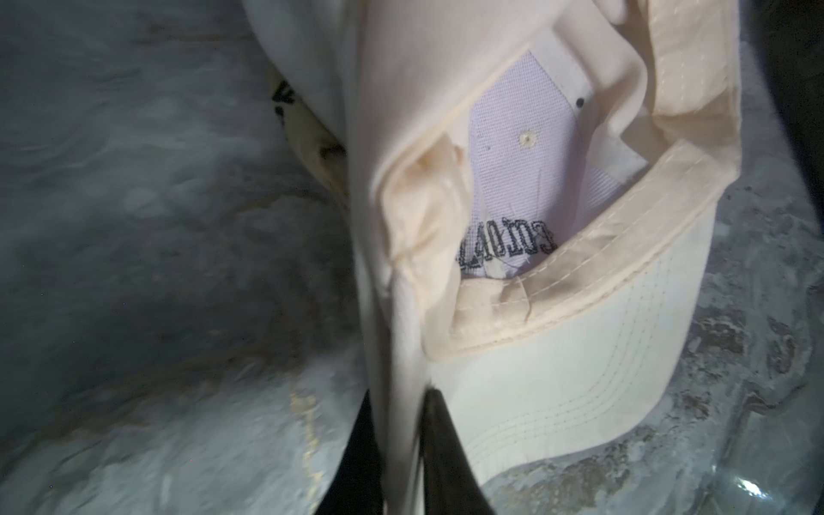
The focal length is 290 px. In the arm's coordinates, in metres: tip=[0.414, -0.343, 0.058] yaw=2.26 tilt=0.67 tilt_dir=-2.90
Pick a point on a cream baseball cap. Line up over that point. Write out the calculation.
Cream baseball cap: pixel (536, 125)
Going straight down, the gripper lands at: (375, 368)
Offset right in the picture ≈ 0.086 m
Offset up in the picture ≈ 0.118 m
Picture right, in the arm's axes = (cos(yaw), sin(yaw)) = (cos(2.26), sin(2.26)) = (-0.636, 0.772)
Picture up, in the arm's axes = (-sin(yaw), cos(yaw)) = (-0.772, -0.636)
Move = offset right × picture right + offset up × picture up = 0.086 × (-0.636, 0.772) + 0.118 × (-0.772, -0.636) = (-0.146, -0.009) m
Goal = tip + move = (0.414, -0.343) + (-0.146, -0.009) = (0.268, -0.352) m
Length of the move = √((-0.146)² + (-0.009)²) = 0.146 m
Lined up to begin with (within 0.02 m)? 0.146 ≥ 0.02, so no
